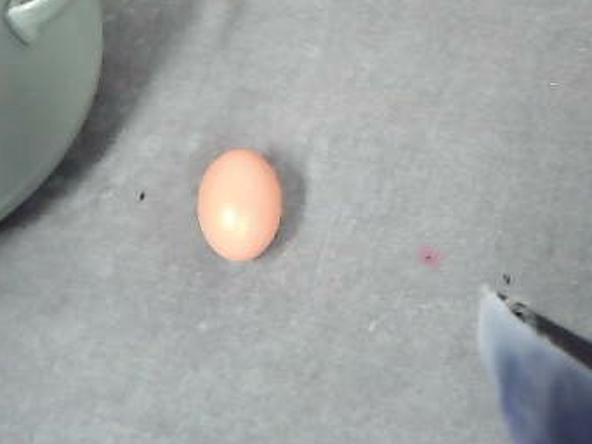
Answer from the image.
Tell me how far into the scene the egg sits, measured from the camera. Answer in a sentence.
Judging by eye, the egg is 14.9 in from the camera.

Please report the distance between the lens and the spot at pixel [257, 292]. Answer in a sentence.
The distance between the lens and the spot at pixel [257, 292] is 15.7 in.

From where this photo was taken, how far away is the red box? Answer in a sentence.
I don't see the red box anywhere in the frame.

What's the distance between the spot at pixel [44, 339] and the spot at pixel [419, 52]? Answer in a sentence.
The spot at pixel [419, 52] lies at a distance from the spot at pixel [44, 339] of about 10.0 in.

